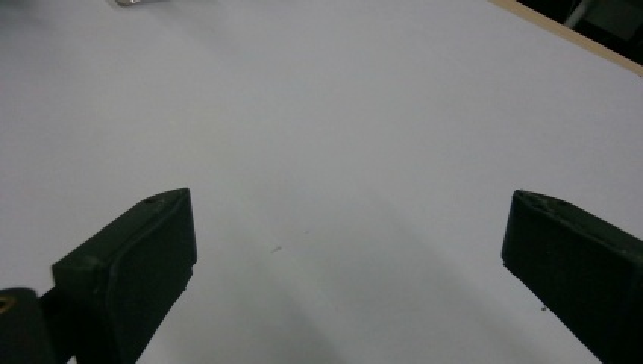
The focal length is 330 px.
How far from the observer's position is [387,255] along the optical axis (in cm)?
17.8

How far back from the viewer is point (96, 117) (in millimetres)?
205

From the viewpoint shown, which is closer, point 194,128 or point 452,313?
point 452,313

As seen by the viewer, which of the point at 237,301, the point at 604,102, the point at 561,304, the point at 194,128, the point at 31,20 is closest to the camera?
the point at 561,304

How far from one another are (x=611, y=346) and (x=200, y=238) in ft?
0.520

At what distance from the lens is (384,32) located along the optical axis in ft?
1.008

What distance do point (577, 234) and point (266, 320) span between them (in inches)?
4.95

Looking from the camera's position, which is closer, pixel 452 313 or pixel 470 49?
pixel 452 313

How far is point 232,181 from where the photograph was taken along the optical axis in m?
0.192

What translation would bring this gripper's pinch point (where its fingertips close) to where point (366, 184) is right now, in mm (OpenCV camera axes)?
(19, -5, 91)

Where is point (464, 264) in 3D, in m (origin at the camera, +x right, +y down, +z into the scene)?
(0.079, 0.046, 0.181)

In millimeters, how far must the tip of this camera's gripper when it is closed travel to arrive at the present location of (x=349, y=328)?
75

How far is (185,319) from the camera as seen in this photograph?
0.147 meters

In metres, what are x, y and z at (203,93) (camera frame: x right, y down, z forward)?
(-0.082, -0.062, 0.230)

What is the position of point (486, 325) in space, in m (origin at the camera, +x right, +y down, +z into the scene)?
(0.083, 0.072, 0.164)

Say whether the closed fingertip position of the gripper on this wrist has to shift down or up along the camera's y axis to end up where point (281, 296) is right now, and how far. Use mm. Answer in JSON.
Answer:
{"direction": "down", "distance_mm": 49}

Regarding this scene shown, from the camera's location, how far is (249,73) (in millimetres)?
248

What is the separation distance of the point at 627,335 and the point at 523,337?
0.121m

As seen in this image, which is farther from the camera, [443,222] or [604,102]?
[604,102]

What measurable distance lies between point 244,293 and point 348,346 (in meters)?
0.054

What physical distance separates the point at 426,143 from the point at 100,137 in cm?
20.9

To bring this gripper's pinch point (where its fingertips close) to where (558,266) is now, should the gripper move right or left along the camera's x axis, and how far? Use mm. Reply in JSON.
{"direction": "right", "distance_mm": 45}

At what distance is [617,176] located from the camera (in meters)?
0.238

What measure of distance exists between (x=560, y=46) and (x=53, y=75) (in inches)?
17.59

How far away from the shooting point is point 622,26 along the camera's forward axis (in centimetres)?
121.6

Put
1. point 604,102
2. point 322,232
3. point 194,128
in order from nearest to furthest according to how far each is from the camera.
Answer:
point 322,232 < point 194,128 < point 604,102

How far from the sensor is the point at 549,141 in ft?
0.819
